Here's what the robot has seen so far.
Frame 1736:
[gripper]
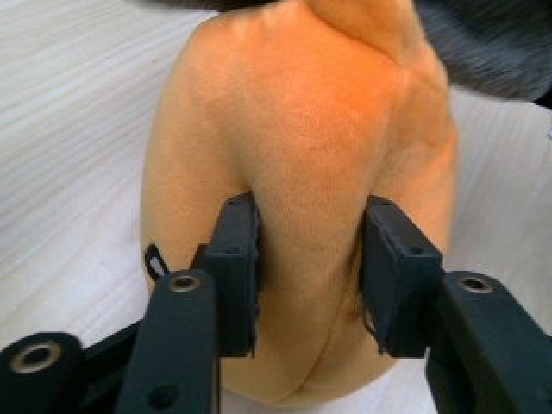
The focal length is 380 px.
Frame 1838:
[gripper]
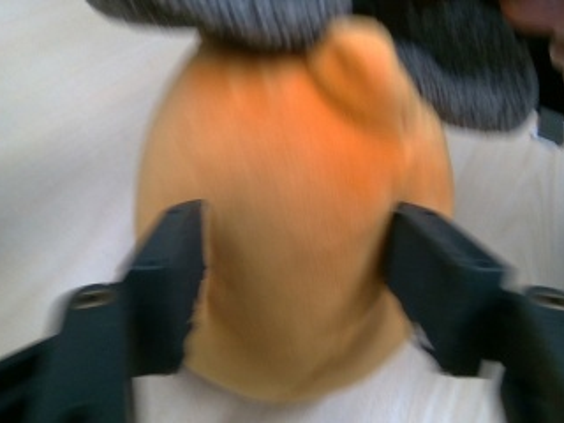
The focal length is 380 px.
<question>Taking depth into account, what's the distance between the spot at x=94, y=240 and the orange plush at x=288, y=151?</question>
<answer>0.133 m</answer>
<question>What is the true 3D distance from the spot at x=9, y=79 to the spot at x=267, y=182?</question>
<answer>0.251 m</answer>
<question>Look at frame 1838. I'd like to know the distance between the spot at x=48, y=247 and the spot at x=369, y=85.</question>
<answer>0.171 m</answer>
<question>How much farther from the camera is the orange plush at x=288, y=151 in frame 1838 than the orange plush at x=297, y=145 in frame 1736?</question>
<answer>0.020 m</answer>
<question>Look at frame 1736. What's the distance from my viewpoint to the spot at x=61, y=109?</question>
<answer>0.235 m</answer>
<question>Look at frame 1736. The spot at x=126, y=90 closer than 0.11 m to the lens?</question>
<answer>Nope</answer>
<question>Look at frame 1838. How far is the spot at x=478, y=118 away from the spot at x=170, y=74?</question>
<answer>0.227 m</answer>
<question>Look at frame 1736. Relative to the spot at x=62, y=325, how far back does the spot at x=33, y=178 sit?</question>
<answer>0.044 m</answer>
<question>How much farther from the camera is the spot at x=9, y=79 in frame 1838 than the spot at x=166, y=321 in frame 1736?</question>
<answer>0.196 m</answer>
